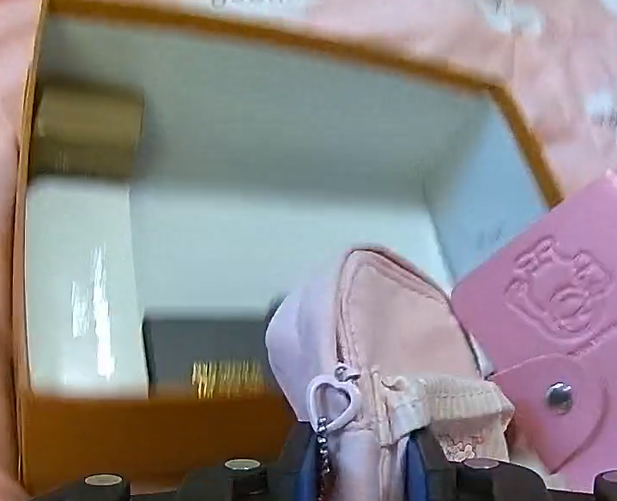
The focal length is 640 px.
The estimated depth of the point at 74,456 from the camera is 22 cm.
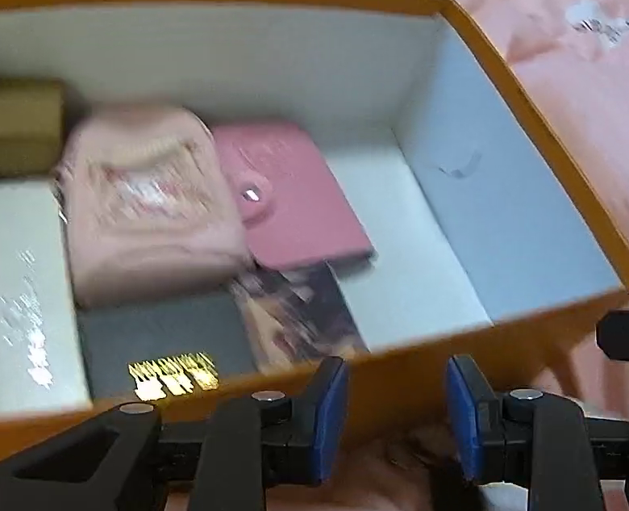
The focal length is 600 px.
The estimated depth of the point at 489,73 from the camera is 32 cm.
